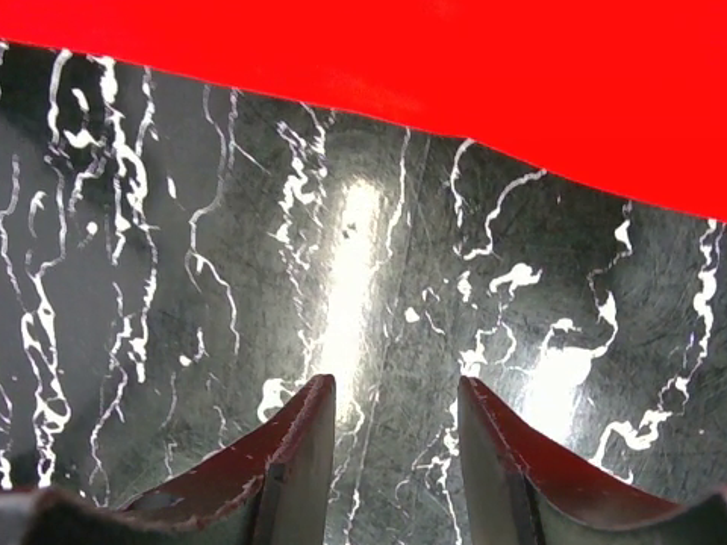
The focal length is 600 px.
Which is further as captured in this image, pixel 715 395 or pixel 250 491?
pixel 715 395

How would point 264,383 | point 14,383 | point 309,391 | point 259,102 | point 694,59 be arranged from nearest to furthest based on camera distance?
point 309,391
point 694,59
point 259,102
point 264,383
point 14,383

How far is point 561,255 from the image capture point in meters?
0.26

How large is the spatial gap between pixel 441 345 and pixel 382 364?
0.106ft

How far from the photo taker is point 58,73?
1.085 feet

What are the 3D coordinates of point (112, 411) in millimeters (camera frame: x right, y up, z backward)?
(-151, -84, -362)

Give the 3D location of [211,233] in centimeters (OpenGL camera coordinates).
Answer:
(-7.9, 2.0, -31.6)

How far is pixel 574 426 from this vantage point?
26.8 cm

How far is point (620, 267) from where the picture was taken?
0.25m

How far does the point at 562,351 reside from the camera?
0.26m

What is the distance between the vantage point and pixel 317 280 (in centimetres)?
30.0

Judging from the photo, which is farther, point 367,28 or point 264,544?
point 367,28

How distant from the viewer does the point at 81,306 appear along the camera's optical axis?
0.35 metres

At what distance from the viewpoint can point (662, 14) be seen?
228mm

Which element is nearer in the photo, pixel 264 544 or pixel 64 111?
pixel 264 544

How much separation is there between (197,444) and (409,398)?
0.14 meters

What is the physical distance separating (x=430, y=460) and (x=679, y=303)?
141mm

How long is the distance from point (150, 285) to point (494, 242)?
190 millimetres

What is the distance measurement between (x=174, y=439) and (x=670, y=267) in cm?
28.2

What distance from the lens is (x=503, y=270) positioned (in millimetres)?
268

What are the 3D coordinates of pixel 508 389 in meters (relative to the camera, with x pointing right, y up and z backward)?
(0.069, -0.056, -0.276)

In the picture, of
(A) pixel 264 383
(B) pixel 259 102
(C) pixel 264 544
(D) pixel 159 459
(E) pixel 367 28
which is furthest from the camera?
(D) pixel 159 459

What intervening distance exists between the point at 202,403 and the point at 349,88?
0.19 meters
